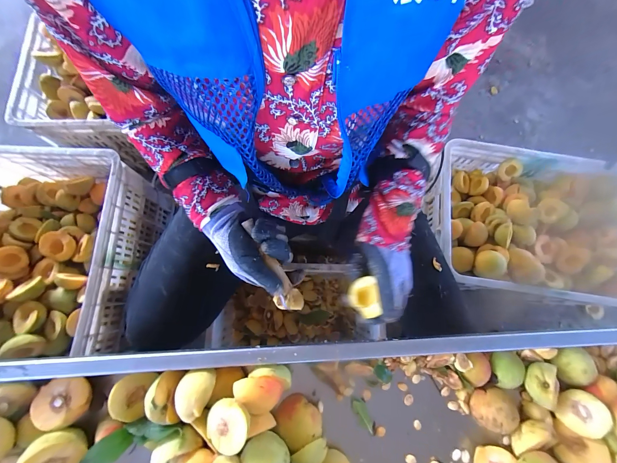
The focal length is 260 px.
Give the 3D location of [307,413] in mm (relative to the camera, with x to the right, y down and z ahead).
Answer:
(-1, 254, 365)

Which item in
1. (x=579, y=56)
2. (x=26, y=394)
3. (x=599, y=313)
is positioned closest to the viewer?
(x=26, y=394)

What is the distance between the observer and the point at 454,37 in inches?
9.25

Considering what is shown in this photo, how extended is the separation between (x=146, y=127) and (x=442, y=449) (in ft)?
1.981

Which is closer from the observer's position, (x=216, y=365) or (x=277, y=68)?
(x=277, y=68)

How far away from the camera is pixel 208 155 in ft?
1.214

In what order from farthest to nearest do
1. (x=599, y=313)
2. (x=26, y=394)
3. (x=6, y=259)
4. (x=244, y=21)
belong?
1. (x=599, y=313)
2. (x=6, y=259)
3. (x=26, y=394)
4. (x=244, y=21)

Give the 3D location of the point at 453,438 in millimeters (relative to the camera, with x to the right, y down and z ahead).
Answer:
(214, 305, 385)

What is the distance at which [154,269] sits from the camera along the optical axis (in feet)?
1.491

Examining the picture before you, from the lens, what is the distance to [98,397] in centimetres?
37.8

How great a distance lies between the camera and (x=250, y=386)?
0.337m

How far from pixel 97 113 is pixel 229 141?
59.8 centimetres

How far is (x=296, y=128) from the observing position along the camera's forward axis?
0.295 m

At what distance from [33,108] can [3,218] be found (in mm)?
267

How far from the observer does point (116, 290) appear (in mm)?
584

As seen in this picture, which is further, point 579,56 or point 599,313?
point 579,56

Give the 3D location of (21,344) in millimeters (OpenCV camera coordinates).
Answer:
(-539, 212, 491)

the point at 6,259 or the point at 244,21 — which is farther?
the point at 6,259

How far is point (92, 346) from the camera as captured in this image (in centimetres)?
52.0

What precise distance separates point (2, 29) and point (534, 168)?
171.2cm

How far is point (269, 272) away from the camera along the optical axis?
1.113 feet

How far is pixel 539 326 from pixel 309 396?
0.798m

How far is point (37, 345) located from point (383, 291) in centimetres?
66.4
